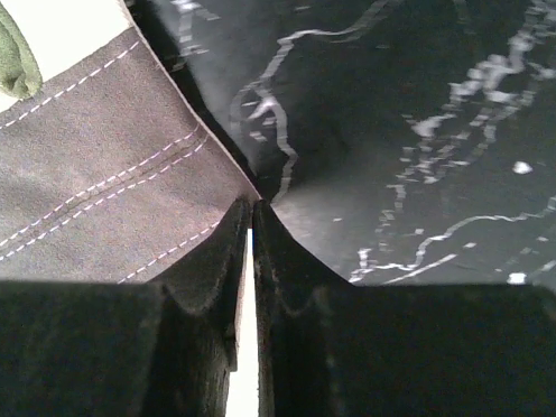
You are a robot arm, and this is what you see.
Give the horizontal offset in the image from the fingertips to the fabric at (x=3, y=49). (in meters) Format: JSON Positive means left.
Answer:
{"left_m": 0.074}
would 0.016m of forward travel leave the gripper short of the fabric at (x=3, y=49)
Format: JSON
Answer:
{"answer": true}
